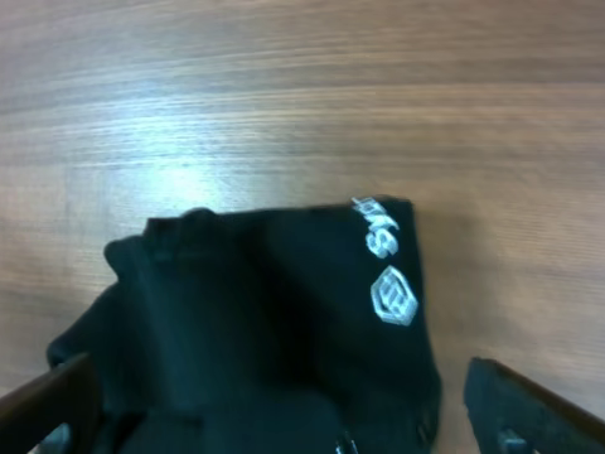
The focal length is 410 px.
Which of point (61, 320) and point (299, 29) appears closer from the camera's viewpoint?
point (299, 29)

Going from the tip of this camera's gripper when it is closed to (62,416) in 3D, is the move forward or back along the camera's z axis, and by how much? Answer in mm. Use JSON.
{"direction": "back", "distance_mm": 18}

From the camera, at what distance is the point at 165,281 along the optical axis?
197mm

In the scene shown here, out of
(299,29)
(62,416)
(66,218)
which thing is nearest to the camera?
(62,416)

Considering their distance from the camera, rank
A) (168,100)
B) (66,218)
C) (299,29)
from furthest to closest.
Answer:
(66,218) > (168,100) > (299,29)

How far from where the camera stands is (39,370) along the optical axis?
0.320m

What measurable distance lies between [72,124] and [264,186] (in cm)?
16.2

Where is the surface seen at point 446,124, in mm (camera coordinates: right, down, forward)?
(80, -57, 228)

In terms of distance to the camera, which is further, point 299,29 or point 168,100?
point 168,100

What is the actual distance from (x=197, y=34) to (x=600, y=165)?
0.248 metres

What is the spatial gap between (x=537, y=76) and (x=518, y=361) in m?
0.152

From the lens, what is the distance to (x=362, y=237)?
0.191 metres

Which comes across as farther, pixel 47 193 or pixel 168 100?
pixel 47 193

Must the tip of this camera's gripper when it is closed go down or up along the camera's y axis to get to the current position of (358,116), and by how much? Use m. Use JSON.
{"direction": "up", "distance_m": 0.100}

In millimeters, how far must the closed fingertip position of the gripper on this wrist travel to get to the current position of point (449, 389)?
173

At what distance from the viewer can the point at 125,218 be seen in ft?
0.953

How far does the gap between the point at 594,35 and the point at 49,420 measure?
26.9 centimetres

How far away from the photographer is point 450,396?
0.766ft

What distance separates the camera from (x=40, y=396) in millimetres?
70

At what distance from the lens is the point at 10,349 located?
0.327m

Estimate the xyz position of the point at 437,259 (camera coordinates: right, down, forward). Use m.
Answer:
(0.076, 0.018, 0.232)

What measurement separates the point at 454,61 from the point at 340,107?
67 millimetres

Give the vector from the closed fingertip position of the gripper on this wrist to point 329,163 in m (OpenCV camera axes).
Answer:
(0.019, -0.073, 0.153)

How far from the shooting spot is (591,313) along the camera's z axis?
0.213 meters

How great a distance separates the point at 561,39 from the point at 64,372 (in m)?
0.256

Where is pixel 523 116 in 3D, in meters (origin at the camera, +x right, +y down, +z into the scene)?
(0.117, -0.058, 0.218)

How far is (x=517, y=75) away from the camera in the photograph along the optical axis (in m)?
0.218
